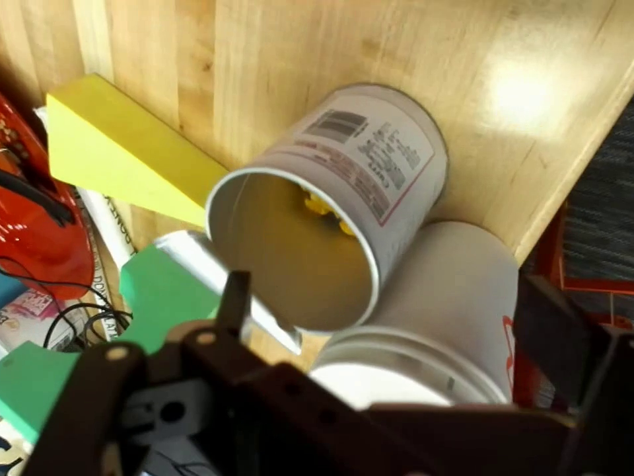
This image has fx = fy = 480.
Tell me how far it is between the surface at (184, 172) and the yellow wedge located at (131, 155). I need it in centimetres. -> 3.1 centimetres
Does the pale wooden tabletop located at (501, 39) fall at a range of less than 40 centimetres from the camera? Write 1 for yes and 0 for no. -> 1
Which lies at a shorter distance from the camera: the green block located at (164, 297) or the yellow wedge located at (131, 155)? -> the yellow wedge
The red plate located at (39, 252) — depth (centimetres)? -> 47.6 centimetres
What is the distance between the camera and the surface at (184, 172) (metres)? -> 0.282 metres
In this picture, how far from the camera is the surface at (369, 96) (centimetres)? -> 21.0 centimetres
